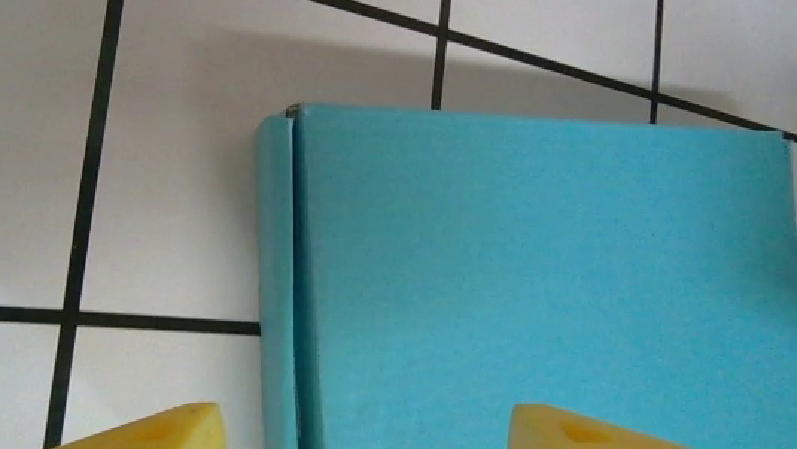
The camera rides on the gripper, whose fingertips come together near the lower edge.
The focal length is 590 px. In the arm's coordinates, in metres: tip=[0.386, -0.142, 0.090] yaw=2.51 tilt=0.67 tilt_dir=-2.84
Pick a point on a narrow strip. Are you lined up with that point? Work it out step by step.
Narrow strip: pixel (276, 348)
Going straight down, the gripper lands at: (240, 353)
Error right in the picture ≈ 0.004 m
Error up in the picture ≈ 0.004 m
Picture right, in the arm's axes = (cos(yaw), sin(yaw)) = (cos(2.51), sin(2.51)) = (-0.807, 0.590)
Picture up, in the arm's axes = (-sin(yaw), cos(yaw)) = (-0.590, -0.807)
Move = error right × picture right + error up × picture up = 0.004 × (-0.807, 0.590) + 0.004 × (-0.590, -0.807) = (-0.006, -0.001) m
Goal = tip + move = (0.386, -0.142) + (-0.006, -0.001) = (0.380, -0.143) m
Length of the move = √((-0.006)² + (-0.001)²) = 0.006 m
Lined up (within 0.02 m)? 0.006 < 0.02, so yes
